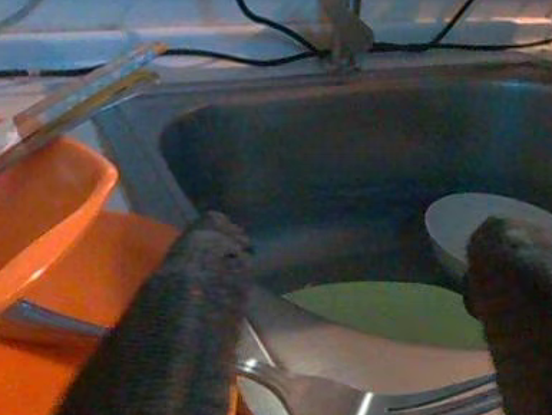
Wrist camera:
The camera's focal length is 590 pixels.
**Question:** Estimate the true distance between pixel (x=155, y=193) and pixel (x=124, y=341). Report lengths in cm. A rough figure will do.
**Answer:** 29

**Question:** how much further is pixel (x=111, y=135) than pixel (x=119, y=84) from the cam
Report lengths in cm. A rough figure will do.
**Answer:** 17

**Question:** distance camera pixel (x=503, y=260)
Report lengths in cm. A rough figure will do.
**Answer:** 9

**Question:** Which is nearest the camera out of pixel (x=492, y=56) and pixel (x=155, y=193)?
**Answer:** pixel (x=155, y=193)

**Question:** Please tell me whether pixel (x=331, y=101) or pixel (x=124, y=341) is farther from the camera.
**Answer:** pixel (x=331, y=101)

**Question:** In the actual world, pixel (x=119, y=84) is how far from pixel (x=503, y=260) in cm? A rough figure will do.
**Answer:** 21

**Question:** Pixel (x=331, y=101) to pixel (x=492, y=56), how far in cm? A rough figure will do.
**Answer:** 26

